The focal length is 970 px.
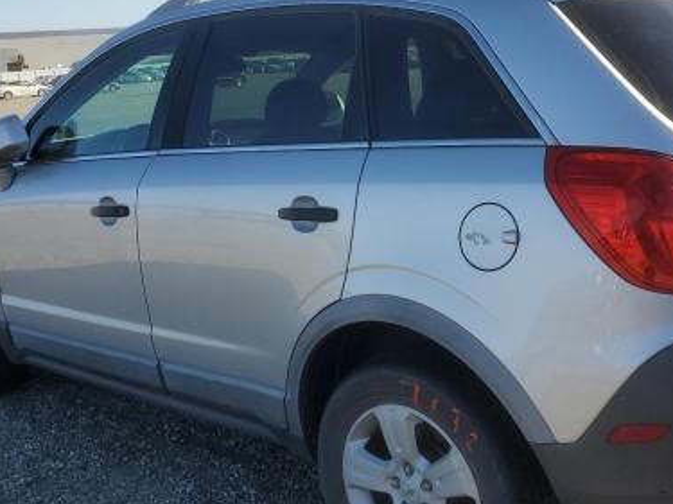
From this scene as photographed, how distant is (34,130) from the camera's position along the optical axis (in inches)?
169

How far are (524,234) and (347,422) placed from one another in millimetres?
868

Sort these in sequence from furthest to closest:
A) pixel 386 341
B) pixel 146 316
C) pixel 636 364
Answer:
pixel 146 316, pixel 386 341, pixel 636 364

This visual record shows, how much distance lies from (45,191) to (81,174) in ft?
0.82

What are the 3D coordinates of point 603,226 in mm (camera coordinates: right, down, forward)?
(639, -60, 2277)

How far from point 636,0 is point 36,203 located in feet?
8.42

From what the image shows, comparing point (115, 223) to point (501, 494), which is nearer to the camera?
point (501, 494)

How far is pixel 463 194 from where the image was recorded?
98.9 inches

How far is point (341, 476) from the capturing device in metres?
2.95

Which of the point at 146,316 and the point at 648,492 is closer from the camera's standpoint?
the point at 648,492

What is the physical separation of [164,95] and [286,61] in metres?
0.58

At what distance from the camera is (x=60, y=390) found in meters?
5.02

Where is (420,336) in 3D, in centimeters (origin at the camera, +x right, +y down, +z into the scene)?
(23, 23, 268)

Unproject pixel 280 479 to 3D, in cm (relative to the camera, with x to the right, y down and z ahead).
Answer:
(-21, 89, 380)

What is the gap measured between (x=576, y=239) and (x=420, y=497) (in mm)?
942

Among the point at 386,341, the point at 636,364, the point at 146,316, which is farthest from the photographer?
the point at 146,316

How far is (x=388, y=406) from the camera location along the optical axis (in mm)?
2764

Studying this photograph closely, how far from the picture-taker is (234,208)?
10.3 feet

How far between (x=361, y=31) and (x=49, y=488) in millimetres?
2198

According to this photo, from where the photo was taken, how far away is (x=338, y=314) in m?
2.84

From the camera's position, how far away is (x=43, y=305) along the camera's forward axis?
13.8 feet

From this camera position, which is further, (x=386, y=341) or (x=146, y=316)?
(x=146, y=316)

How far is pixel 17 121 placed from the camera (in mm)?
4155
